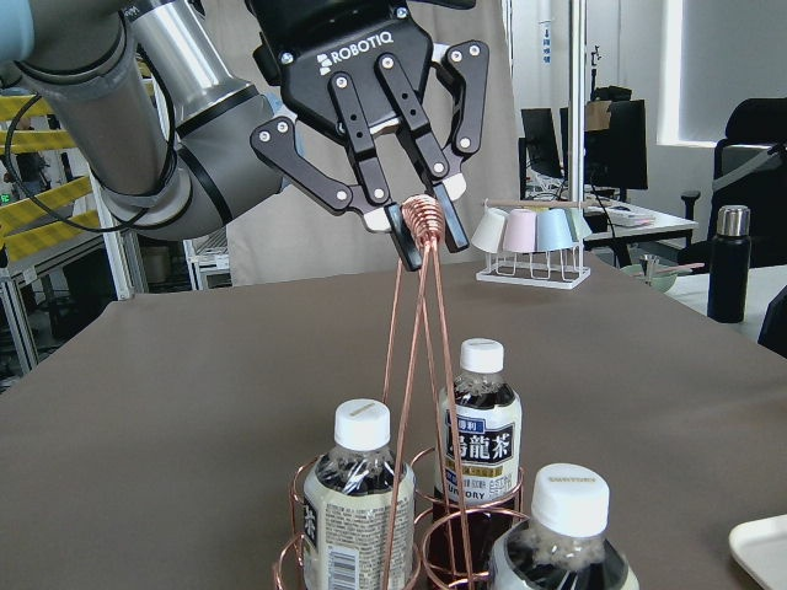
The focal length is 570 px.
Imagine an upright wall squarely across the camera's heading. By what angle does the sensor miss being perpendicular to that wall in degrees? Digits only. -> 73
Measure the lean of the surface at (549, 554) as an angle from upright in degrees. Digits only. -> 42
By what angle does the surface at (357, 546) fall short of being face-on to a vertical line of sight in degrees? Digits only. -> 87
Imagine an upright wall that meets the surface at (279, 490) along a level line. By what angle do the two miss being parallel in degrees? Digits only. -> 90
